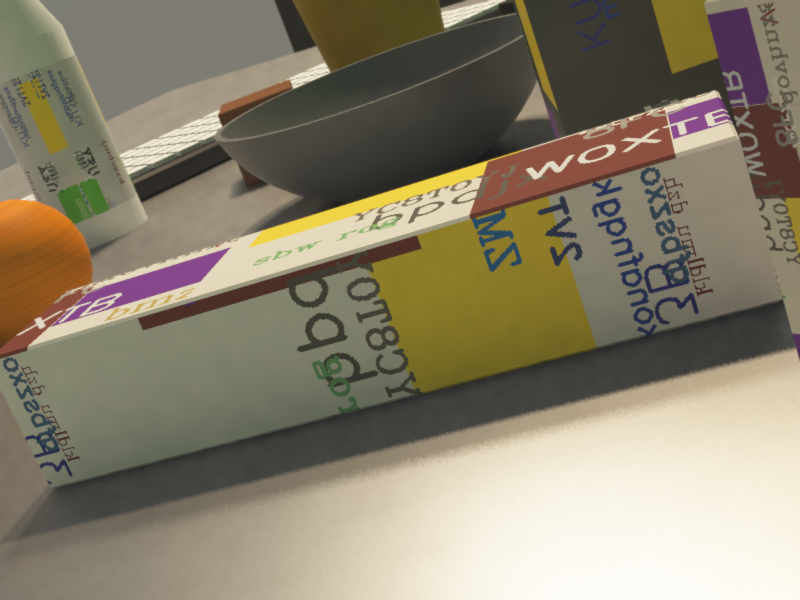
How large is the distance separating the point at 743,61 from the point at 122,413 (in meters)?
0.175

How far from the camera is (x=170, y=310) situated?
0.897 feet

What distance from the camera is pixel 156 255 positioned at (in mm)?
527

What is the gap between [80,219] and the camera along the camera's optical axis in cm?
59.6

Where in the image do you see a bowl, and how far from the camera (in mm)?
[393, 124], 423 mm

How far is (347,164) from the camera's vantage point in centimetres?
43.6

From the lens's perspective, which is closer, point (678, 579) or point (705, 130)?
point (678, 579)

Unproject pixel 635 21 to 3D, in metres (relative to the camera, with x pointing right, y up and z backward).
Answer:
(0.070, 0.083, -0.345)

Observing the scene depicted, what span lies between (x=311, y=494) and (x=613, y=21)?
0.591 ft

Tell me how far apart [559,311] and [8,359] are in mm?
136

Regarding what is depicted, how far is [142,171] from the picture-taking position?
0.692m

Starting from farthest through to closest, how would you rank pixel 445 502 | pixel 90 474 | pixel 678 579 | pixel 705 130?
pixel 90 474, pixel 705 130, pixel 445 502, pixel 678 579

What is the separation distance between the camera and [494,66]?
1.407 feet

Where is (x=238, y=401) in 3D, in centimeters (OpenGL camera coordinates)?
(-3.9, -2.5, -28.0)

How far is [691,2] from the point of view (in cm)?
34.3

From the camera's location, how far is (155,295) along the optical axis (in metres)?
0.287

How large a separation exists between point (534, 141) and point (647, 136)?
21.2 cm

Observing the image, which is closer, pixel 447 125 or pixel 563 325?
pixel 563 325
